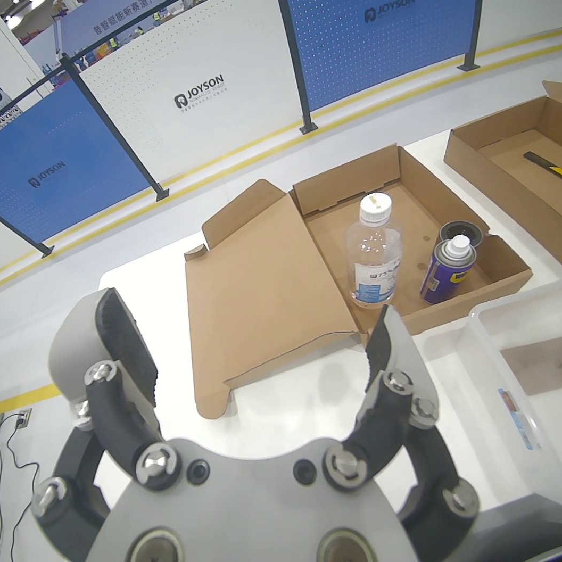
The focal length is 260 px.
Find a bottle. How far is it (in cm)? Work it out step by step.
Pixel: (373, 256)
Edge pixels: (346, 252), (402, 249)
Size in pixels = √((402 - 346)² + (252 - 249)²) = 56 px
Actual size ≈ 6.1 cm
Depth = focal length × actual size / size in pixels = 260 × 6.1 / 56 = 28.3 cm
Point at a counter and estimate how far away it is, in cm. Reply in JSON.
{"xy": [298, 405], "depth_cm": 35.5}
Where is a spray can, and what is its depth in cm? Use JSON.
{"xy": [447, 270], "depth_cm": 29.5}
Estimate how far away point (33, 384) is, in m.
1.656
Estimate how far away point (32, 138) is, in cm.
187.9
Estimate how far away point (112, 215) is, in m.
2.494
